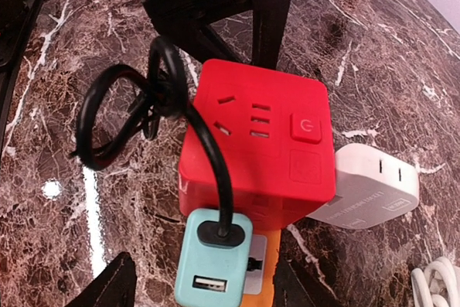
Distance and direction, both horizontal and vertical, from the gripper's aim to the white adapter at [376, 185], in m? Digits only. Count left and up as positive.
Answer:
-0.075, +0.024
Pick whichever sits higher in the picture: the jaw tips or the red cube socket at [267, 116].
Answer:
the red cube socket at [267, 116]
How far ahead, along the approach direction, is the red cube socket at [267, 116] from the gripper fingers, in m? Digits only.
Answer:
0.029
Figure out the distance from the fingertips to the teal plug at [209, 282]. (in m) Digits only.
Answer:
0.011
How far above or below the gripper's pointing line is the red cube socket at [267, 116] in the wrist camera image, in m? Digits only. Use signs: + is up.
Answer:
+0.050
